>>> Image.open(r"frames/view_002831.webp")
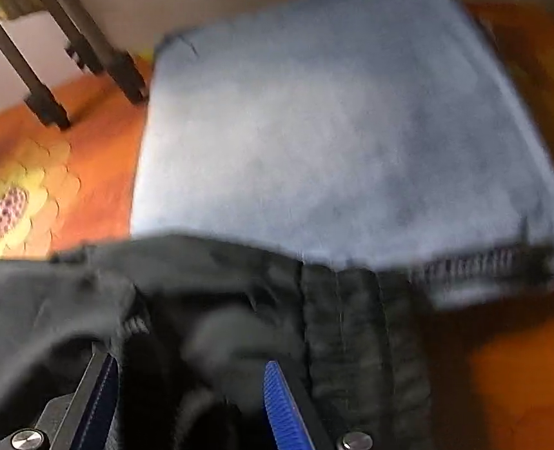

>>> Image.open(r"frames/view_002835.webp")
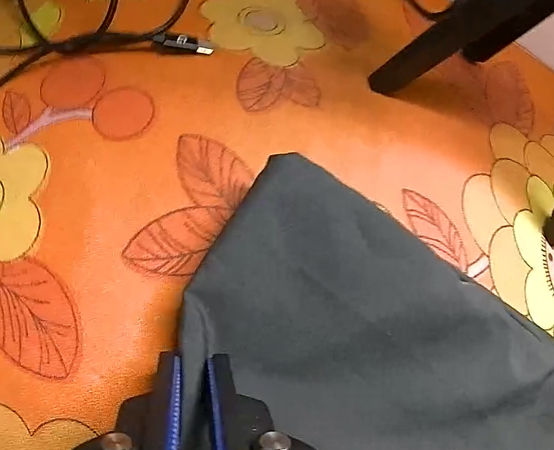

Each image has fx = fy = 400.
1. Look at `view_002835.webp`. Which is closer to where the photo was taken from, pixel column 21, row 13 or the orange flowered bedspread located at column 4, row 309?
orange flowered bedspread located at column 4, row 309
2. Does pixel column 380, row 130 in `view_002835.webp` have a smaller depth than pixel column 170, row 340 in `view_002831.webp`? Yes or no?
No
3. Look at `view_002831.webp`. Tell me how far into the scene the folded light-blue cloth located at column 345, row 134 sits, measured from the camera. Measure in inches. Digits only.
8.7
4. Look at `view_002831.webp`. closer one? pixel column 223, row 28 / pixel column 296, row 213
pixel column 296, row 213
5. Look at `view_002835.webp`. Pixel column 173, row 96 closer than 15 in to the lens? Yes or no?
Yes
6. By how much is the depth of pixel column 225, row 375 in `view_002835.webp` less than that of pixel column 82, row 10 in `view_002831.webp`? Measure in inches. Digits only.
5.7
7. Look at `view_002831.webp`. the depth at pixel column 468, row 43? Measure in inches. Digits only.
8.6
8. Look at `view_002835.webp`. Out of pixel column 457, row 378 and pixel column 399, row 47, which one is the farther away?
pixel column 399, row 47
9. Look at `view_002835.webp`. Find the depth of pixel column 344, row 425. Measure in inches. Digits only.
4.9
